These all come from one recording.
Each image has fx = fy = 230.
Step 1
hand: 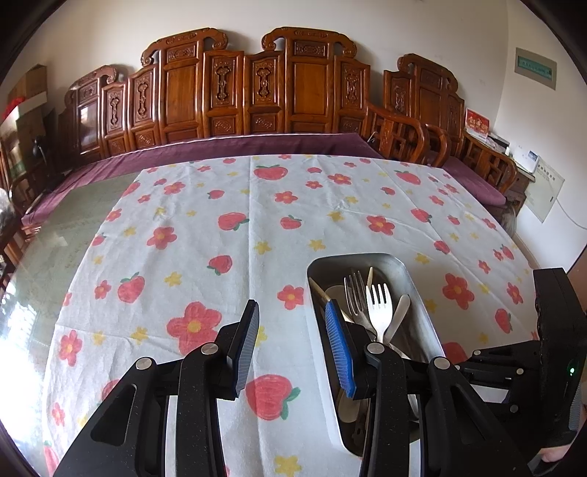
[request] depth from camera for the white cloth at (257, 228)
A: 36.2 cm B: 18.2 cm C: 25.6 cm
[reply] A
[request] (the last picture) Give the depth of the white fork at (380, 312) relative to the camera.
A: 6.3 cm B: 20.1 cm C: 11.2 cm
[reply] B
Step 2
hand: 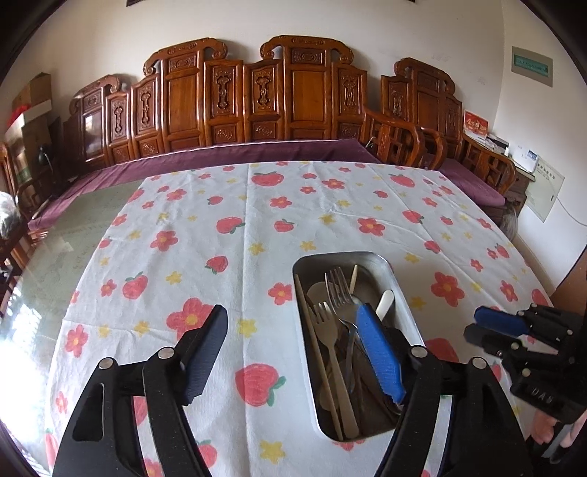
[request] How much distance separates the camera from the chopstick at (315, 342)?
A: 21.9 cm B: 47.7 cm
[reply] A
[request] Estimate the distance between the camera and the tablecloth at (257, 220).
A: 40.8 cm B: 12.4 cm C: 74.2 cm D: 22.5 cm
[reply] A
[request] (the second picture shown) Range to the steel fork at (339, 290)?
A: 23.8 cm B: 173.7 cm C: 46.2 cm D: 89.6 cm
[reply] A
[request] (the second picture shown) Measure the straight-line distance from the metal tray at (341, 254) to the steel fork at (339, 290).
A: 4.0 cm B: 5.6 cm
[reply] B
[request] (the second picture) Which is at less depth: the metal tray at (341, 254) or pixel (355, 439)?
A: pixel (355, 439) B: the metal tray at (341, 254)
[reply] A
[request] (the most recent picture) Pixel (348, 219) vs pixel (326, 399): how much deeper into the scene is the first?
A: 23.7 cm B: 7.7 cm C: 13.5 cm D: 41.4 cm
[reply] A
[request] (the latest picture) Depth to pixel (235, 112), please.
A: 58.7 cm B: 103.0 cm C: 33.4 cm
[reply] B
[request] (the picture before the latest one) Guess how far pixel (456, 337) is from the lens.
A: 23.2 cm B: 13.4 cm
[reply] A
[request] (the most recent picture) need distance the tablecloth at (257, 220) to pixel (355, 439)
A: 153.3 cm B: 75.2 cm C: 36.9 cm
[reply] C
